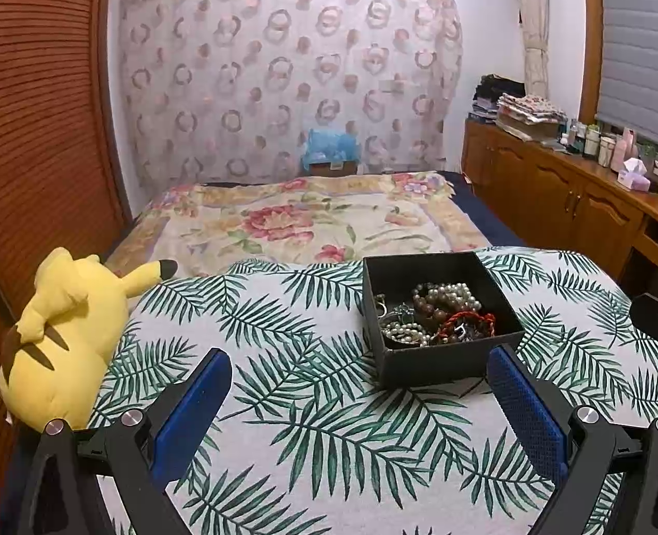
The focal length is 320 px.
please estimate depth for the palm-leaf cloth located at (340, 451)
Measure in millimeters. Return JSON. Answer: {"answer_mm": 219}
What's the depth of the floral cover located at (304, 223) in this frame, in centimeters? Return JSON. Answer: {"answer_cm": 113.7}
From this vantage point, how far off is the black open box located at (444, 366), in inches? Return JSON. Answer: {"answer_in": 9.7}
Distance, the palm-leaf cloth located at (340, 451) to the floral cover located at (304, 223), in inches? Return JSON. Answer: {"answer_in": 38.2}
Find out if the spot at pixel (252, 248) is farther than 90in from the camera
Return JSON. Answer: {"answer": false}
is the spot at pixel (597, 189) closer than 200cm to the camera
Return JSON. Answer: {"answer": true}
